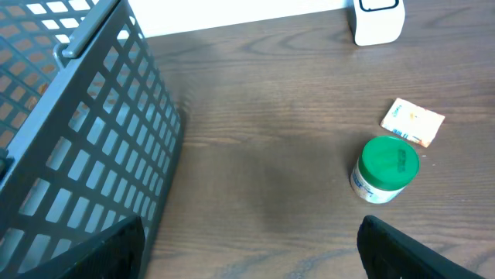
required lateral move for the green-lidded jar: right
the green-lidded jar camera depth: 30cm
